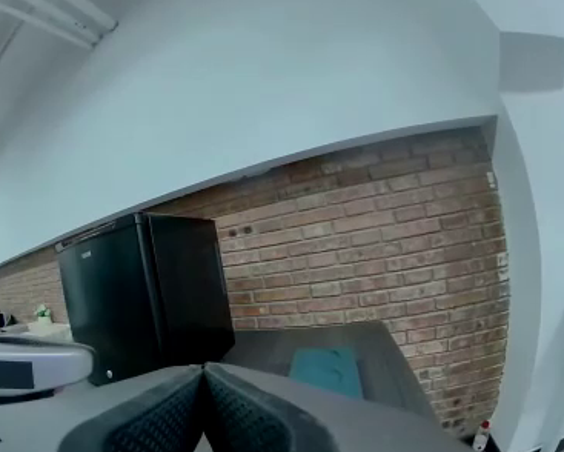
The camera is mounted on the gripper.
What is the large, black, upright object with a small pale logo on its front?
It appears to be a small refrigerator.
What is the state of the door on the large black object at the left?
It is shut.
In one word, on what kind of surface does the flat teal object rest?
Counter
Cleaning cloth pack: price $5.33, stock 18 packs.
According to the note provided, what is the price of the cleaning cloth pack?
The price of the cleaning cloth pack is $5.33.
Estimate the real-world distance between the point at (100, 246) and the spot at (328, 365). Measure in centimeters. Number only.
62.0
